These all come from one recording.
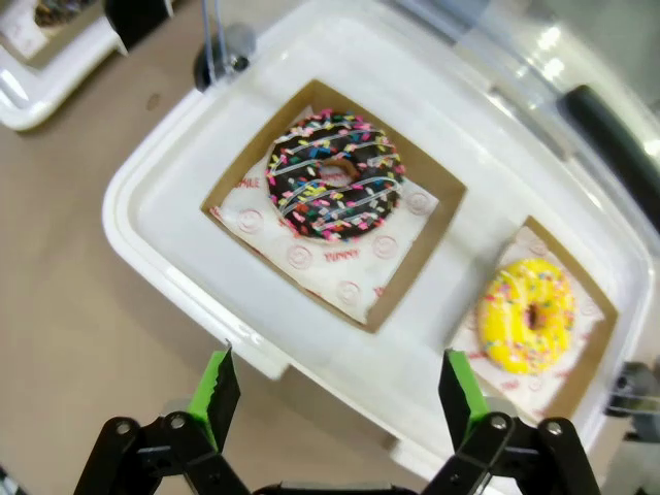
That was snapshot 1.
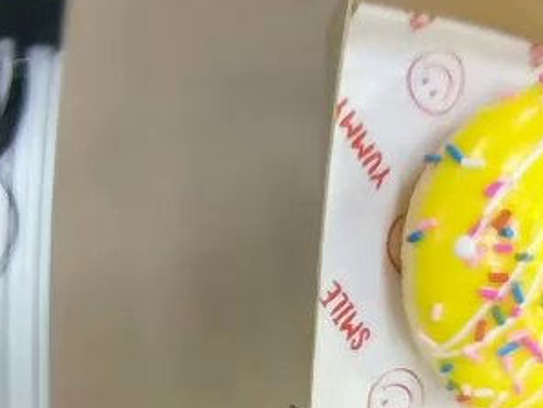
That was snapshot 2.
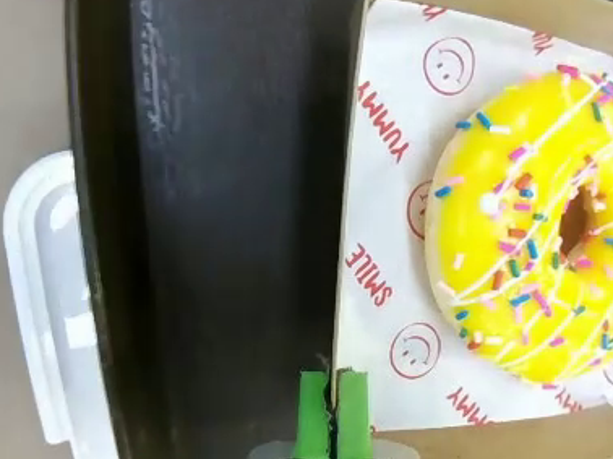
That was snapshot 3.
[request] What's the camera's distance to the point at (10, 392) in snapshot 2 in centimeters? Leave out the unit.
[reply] 56.1
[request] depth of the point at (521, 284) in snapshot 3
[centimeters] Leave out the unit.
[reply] 17.9
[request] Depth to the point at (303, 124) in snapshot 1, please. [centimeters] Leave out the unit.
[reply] 24.1
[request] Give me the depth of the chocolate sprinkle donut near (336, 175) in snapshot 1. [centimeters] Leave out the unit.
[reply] 24.6
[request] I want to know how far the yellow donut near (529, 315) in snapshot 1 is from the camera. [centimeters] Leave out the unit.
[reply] 26.7
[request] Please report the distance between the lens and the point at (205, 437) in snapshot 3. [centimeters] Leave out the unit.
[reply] 18.7
